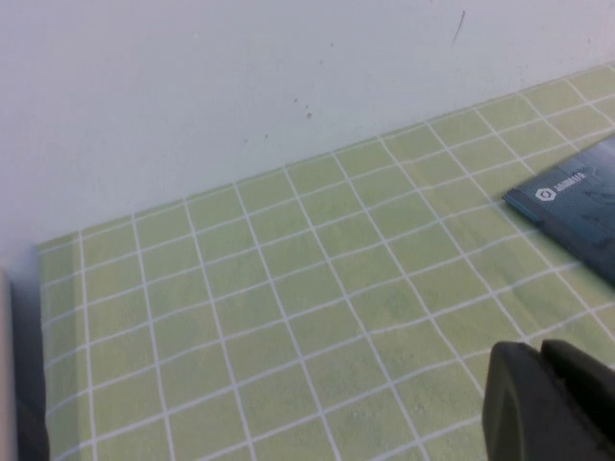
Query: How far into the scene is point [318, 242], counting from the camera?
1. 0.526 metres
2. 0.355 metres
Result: 1
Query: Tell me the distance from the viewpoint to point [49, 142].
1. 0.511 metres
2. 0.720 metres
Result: 1
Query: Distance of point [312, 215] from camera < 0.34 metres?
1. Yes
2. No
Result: 2
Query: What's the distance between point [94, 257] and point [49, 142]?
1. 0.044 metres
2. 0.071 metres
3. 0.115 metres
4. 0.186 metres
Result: 3
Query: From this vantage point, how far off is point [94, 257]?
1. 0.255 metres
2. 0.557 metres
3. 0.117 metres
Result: 2
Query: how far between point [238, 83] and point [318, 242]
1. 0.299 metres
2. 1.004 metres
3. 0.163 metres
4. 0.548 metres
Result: 3
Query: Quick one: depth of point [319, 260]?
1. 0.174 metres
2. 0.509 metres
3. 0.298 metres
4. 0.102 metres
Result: 2
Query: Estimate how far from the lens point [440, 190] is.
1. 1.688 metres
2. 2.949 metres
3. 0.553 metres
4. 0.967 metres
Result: 3
